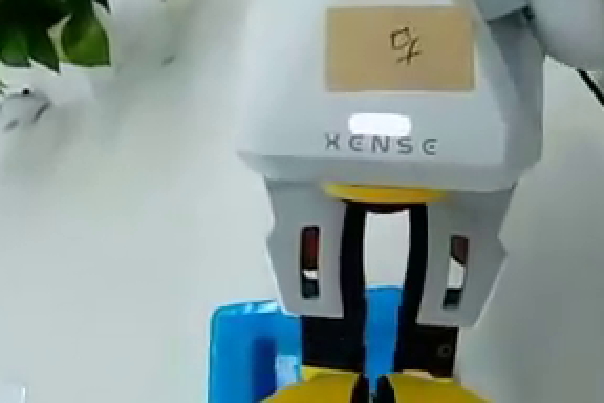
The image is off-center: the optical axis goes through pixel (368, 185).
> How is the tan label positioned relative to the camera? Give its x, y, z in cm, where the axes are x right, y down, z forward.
[0.2, -2.2, 7.5]
